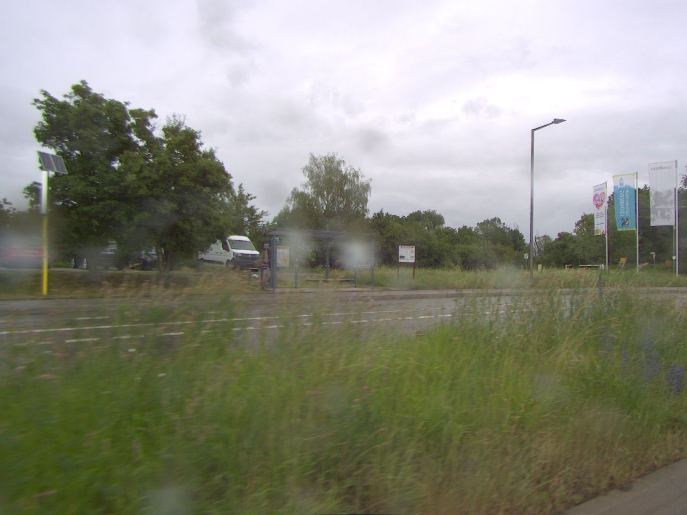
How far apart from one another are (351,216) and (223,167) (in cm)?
2715

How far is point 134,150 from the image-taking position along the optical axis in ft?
54.9

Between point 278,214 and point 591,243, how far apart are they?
109ft

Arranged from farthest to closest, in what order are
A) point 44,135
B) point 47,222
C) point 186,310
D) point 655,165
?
1. point 655,165
2. point 44,135
3. point 47,222
4. point 186,310

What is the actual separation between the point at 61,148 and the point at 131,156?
3.67 meters

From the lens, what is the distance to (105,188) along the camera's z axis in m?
14.0

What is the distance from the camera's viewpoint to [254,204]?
1416 inches

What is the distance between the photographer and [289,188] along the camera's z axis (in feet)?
139

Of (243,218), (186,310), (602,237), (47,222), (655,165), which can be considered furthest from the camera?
(602,237)

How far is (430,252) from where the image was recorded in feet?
130

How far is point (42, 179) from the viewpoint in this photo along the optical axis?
12794mm

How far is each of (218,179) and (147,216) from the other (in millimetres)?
2893

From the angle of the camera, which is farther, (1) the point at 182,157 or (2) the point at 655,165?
(2) the point at 655,165

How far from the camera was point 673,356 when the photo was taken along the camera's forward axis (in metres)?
4.26

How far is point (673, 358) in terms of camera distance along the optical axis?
412cm

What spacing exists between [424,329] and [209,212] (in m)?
14.2

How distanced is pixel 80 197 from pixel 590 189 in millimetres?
36476

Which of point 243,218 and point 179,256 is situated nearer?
point 179,256

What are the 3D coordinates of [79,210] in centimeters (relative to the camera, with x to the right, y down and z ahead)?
(-876, -150, 1447)

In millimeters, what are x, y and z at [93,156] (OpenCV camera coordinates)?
(-8335, -3229, 14498)

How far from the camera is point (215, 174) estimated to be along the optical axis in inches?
646

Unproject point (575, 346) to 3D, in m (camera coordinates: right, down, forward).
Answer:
(2.72, 1.01, 4.85)
